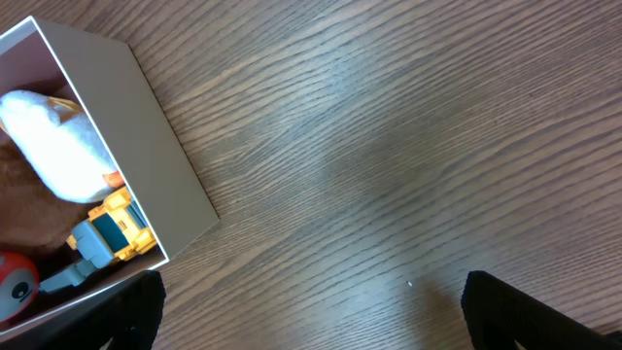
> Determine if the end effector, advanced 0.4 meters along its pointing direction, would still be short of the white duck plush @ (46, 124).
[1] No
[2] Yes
1
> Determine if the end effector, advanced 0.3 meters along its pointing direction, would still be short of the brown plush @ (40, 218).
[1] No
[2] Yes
1
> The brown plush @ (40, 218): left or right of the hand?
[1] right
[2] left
2
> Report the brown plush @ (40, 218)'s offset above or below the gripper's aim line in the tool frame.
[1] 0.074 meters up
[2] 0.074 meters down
2
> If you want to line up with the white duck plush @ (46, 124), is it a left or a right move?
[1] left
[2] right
1
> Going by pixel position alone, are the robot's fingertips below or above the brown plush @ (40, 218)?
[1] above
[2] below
2
